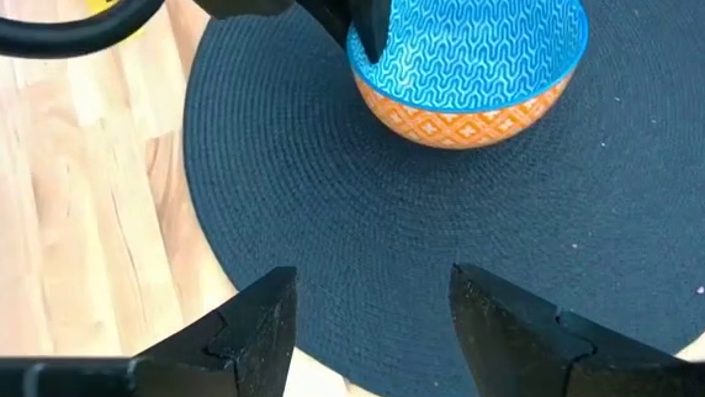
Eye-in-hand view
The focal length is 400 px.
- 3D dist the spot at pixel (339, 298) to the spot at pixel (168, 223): 13 cm
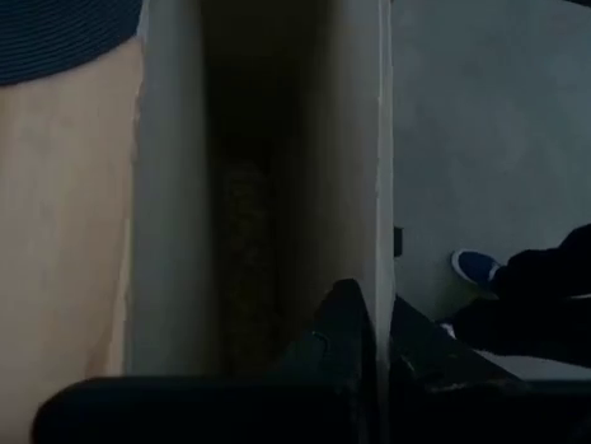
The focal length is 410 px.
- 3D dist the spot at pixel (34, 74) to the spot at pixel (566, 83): 207 cm
